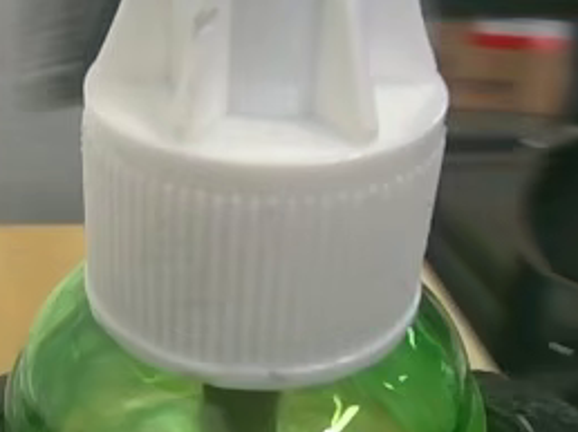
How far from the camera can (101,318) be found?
6.5 cm

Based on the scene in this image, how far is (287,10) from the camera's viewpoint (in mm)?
59

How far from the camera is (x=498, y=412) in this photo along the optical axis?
0.250 feet

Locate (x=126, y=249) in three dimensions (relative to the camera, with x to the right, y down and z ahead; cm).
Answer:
(-1.1, 0.2, 6.1)

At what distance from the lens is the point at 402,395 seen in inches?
2.65

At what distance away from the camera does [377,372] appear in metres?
0.066

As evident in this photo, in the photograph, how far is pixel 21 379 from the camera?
72 mm

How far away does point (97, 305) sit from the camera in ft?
0.213

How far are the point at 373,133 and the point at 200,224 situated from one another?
0.012 meters

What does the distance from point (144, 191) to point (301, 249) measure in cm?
1.1

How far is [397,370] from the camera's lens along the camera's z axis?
0.067m

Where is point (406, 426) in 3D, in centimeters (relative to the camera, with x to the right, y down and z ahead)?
(0.9, 1.6, 6.7)

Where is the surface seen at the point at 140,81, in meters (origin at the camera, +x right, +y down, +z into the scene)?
(-0.010, -0.009, 0.061)

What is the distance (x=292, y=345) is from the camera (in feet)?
0.197
